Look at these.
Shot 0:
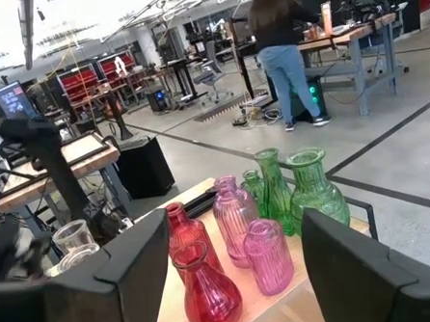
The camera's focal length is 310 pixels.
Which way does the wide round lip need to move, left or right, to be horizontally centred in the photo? left
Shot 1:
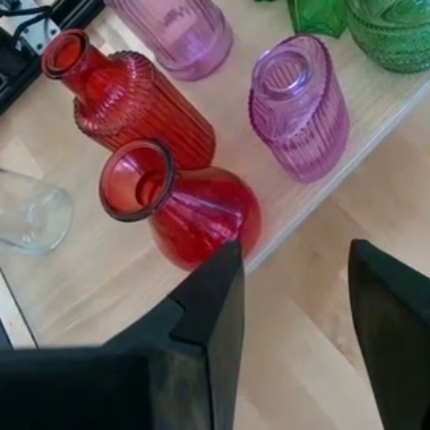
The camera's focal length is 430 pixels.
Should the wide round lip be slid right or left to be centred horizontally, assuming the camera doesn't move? right
